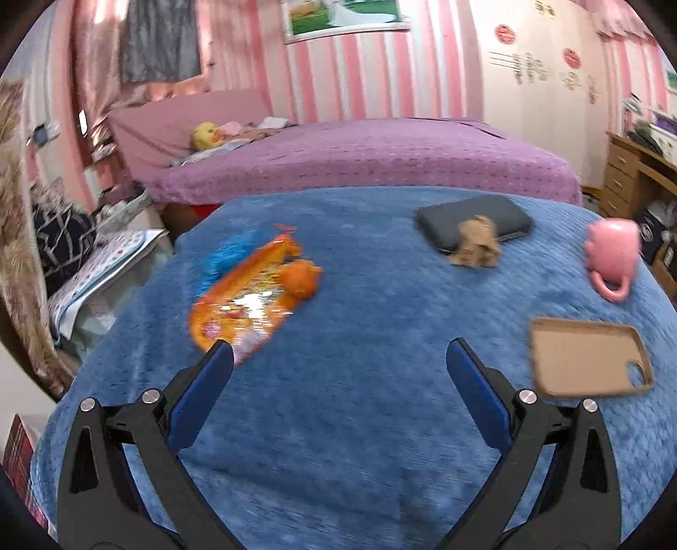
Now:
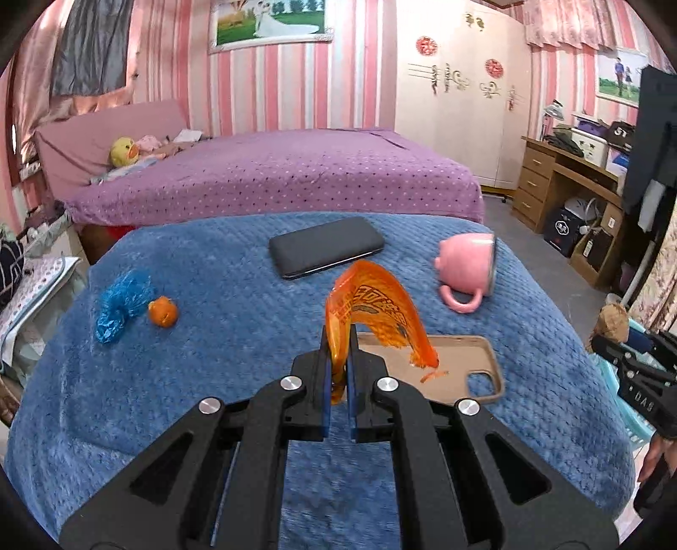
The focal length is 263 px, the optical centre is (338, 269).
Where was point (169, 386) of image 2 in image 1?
[308, 381]
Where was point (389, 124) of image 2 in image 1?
[477, 114]
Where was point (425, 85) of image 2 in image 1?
[508, 74]
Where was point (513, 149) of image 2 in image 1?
[597, 145]
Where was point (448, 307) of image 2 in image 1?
[599, 294]
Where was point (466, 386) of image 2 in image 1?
[625, 375]
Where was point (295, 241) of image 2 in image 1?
[446, 213]
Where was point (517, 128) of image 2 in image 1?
[599, 122]
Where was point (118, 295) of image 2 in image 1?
[231, 259]
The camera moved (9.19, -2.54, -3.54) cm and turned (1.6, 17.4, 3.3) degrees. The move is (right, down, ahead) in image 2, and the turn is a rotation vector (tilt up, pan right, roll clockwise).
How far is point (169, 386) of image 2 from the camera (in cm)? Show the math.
In image 1: (308, 381)
Lens distortion: too large to triangulate
Depth ≈ 18.8 cm
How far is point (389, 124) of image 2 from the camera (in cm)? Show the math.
In image 1: (477, 114)
Lens distortion: too large to triangulate
Depth ≈ 219.7 cm
